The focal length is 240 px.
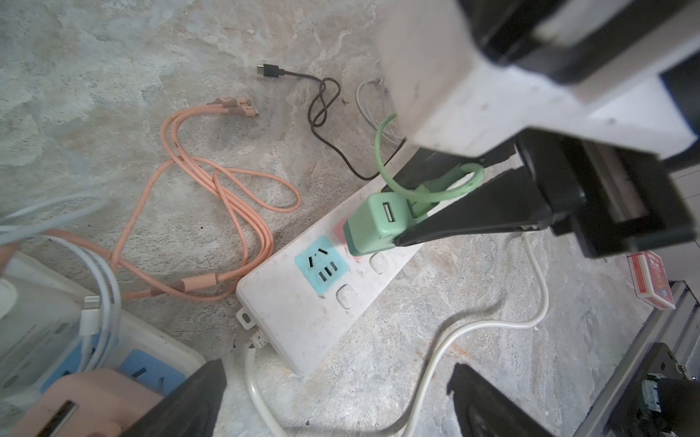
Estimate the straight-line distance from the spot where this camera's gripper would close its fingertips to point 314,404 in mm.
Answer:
124

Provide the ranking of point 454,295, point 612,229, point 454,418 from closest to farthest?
point 612,229, point 454,418, point 454,295

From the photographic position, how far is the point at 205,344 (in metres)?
0.18

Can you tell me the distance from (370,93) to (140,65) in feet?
0.82

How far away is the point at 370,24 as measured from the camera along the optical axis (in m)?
0.38

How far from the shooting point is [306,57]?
0.31 m

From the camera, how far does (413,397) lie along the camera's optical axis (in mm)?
221

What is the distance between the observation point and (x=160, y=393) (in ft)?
0.46

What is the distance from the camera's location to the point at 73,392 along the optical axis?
0.10 m

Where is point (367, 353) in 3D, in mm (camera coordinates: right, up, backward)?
(26, -101, -218)

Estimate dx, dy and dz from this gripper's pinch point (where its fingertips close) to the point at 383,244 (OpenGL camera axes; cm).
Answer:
(3.0, 4.3, -6.6)

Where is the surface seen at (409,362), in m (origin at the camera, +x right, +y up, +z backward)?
(0.067, -0.115, -0.229)

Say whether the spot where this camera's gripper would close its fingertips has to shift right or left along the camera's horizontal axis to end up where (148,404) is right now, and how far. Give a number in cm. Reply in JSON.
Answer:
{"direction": "left", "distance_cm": 8.4}

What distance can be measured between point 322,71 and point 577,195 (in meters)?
0.30

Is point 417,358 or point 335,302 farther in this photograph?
point 417,358

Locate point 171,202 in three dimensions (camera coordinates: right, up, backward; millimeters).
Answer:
(-136, 23, -200)

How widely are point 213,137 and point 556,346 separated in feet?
1.49

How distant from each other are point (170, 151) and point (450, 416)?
32.6 centimetres

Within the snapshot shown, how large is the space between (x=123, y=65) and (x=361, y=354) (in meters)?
0.33

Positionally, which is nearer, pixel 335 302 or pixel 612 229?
pixel 612 229

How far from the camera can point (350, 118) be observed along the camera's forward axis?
0.985 ft

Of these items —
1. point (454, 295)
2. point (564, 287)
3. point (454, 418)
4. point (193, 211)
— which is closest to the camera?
point (193, 211)

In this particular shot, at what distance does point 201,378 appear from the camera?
3.11 inches

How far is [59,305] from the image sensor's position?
0.384 ft

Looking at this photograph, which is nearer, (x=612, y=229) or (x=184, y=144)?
(x=612, y=229)

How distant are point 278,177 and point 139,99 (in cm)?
13.3

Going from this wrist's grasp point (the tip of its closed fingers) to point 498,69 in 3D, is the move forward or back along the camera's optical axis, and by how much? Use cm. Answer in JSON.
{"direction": "back", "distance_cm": 5.7}
